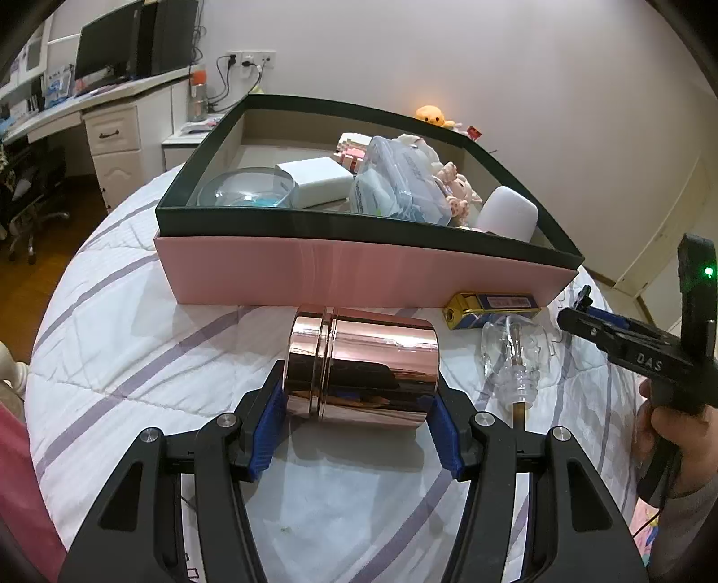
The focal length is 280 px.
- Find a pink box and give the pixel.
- column 359, row 273
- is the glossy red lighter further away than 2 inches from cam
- I can't see the glossy red lighter here.
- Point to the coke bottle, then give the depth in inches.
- I don't see any coke bottle in this image.
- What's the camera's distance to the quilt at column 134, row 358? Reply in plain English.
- 3.9 inches from the camera.
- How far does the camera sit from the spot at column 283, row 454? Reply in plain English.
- 3.7 inches from the camera.
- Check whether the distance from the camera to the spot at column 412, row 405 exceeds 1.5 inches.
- yep
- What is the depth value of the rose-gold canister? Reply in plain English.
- The camera is 3.5 inches from the rose-gold canister.
